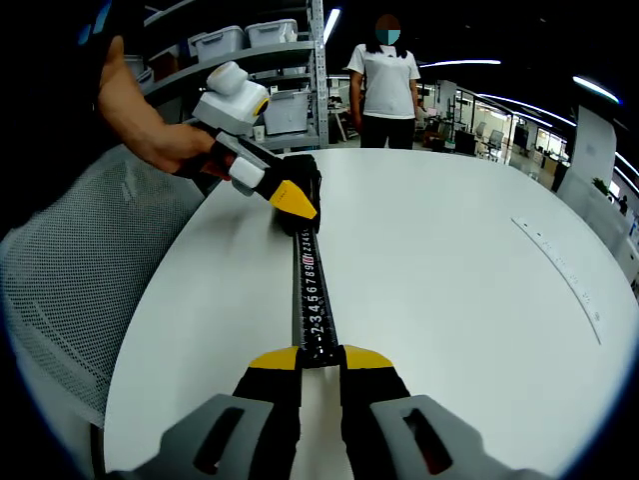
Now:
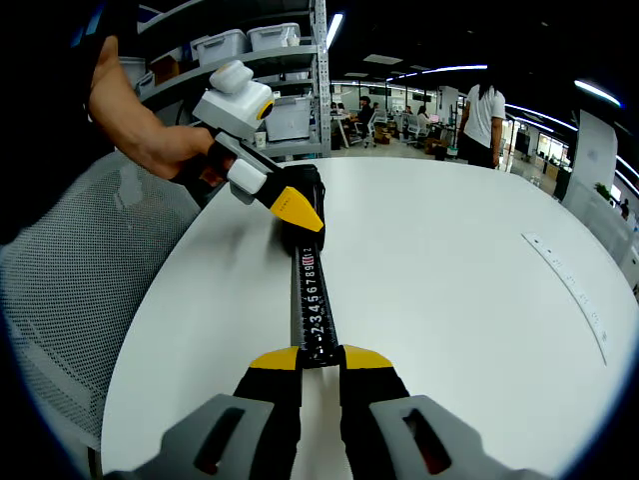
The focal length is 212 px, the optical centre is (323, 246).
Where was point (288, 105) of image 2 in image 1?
[285, 99]
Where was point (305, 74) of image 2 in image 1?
[302, 69]
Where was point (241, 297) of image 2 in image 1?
[244, 276]
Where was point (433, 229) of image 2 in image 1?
[426, 215]
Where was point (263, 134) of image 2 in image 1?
[261, 128]
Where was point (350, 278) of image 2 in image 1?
[347, 257]
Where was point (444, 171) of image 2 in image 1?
[439, 162]
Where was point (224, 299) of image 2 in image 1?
[228, 279]
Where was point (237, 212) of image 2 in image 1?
[238, 200]
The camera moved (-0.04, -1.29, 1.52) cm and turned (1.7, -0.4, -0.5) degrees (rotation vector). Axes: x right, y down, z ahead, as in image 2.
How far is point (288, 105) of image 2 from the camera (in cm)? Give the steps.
In image 1: (285, 99)
Lens distortion: too large to triangulate
Depth: about 97.7 cm
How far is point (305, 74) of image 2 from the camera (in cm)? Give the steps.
In image 1: (302, 69)
Lens distortion: too large to triangulate
Depth: about 157.7 cm
